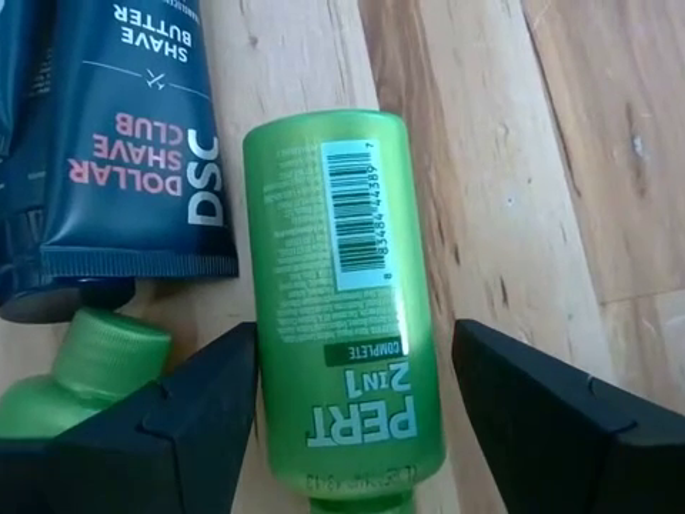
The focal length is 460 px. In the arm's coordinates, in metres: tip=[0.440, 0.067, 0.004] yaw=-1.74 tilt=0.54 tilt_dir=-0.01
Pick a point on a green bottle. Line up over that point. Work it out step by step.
Green bottle: pixel (341, 286)
Going straight down, the gripper lands at: (365, 336)
Offset right in the picture ≈ -0.005 m
Offset up in the picture ≈ 0.009 m
Picture right, in the arm's axes = (cos(yaw), sin(yaw)) = (cos(-1.74), sin(-1.74)) = (-0.168, -0.986)
Picture up, in the arm's axes = (-sin(yaw), cos(yaw)) = (0.986, -0.168)
Move = offset right × picture right + offset up × picture up = -0.005 × (-0.168, -0.986) + 0.009 × (0.986, -0.168) = (0.010, 0.003) m
New position = tip + move = (0.440, 0.067) + (0.010, 0.003) = (0.450, 0.070) m
Length of the move = √(0.010² + 0.003²) = 0.010 m
Lined up to begin with (within 0.02 m)? 0.010 < 0.02, so yes
